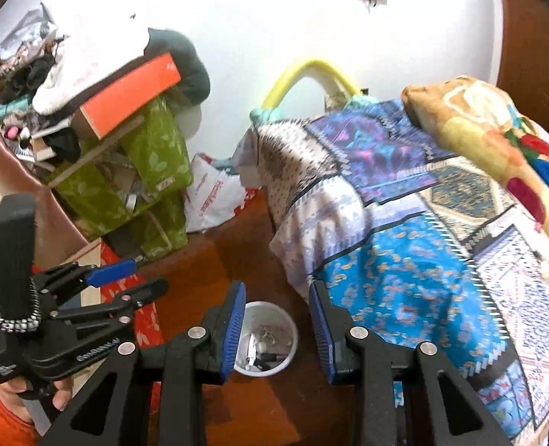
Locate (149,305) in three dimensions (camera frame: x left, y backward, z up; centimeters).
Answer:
(45.3, -72.4, -29.5)

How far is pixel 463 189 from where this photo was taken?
0.338 metres

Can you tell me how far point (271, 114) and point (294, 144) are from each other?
579mm

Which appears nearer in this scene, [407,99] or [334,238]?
[334,238]

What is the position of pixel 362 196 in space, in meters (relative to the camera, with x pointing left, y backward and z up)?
(-0.131, -0.335, 0.040)

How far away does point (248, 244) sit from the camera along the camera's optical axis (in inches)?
35.99

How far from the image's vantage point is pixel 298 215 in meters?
0.373

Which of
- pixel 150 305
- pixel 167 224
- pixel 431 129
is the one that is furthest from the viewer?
pixel 167 224

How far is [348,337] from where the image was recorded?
73 millimetres

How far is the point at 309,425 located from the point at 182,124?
1.233 m

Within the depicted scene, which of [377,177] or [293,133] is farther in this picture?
[293,133]

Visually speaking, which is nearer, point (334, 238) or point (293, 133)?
point (334, 238)

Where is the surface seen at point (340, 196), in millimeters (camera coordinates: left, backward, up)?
(-96, -336, 39)

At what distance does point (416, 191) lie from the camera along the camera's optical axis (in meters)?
0.351

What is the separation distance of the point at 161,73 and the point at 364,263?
23.66 inches

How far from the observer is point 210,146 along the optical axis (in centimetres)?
108.2

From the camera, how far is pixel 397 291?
0.270 m

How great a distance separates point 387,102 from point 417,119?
10.6 cm

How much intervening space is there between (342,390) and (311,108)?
1.247 metres

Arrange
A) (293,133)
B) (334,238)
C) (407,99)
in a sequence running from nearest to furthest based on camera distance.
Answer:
1. (334,238)
2. (293,133)
3. (407,99)

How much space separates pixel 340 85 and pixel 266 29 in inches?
20.05

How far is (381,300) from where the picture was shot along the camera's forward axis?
277 mm

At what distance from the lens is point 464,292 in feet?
0.726
